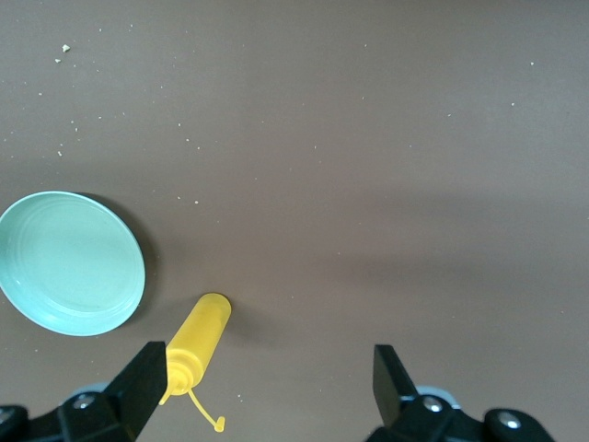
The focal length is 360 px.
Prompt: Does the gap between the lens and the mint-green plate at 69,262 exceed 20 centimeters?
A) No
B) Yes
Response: B

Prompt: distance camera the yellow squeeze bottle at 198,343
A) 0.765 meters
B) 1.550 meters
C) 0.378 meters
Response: C

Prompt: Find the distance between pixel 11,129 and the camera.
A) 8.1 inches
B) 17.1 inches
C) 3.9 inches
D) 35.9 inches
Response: B

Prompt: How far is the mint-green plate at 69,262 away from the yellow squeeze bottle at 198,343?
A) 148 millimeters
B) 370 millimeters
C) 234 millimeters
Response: C

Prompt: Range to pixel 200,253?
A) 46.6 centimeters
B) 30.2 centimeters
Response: A

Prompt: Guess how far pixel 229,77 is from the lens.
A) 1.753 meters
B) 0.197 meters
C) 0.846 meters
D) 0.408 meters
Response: D

